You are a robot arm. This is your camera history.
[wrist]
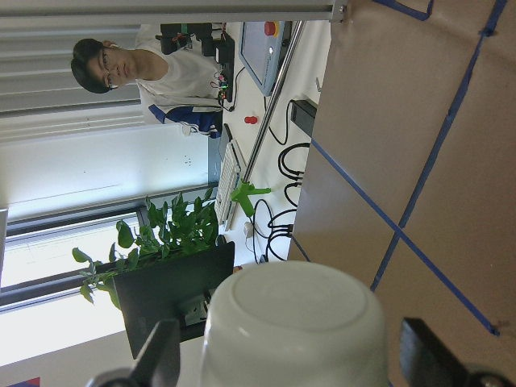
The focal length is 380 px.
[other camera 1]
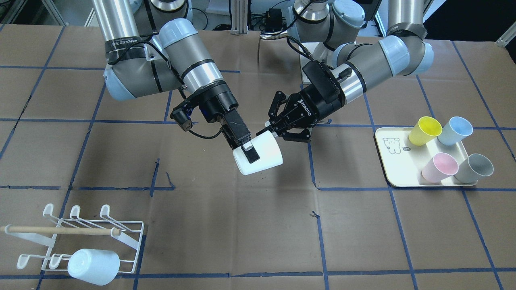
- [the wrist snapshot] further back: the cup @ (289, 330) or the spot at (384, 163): the spot at (384, 163)
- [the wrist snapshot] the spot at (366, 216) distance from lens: 55.7 cm
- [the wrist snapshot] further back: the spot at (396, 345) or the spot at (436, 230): the spot at (396, 345)
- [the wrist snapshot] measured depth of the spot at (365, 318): 11.4 cm
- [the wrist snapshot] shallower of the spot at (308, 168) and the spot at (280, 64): the spot at (308, 168)
